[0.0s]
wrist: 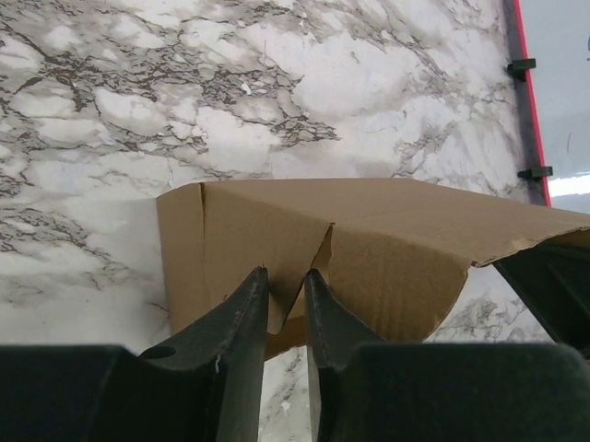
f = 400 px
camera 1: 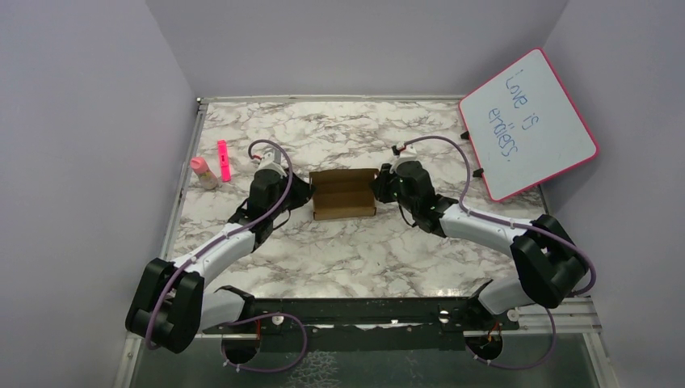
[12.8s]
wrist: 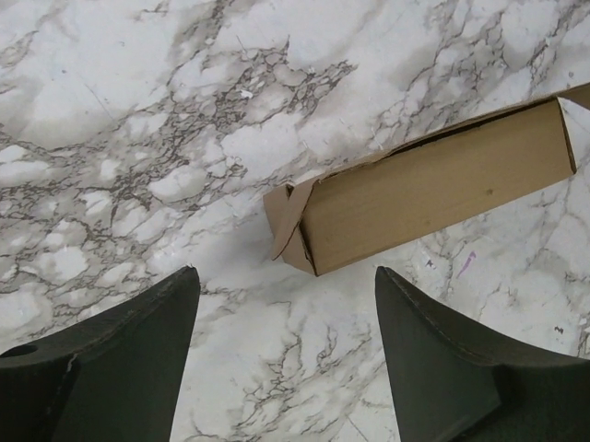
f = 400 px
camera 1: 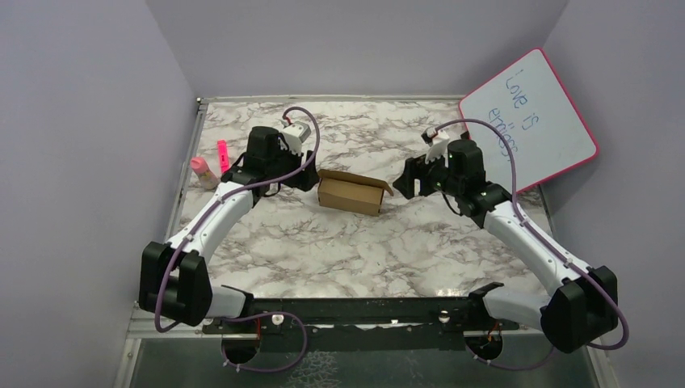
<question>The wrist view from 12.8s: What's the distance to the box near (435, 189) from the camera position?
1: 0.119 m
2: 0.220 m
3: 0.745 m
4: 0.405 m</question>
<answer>2: 0.220 m</answer>
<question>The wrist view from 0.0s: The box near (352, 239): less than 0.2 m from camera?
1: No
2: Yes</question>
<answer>2: Yes</answer>
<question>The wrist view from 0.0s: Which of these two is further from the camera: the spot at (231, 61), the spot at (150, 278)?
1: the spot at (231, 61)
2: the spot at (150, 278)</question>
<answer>1: the spot at (231, 61)</answer>
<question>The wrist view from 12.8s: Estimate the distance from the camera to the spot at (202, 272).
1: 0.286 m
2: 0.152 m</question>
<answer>1: 0.286 m</answer>
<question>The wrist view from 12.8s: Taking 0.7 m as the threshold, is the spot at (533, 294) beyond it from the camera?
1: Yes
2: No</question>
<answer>2: No</answer>
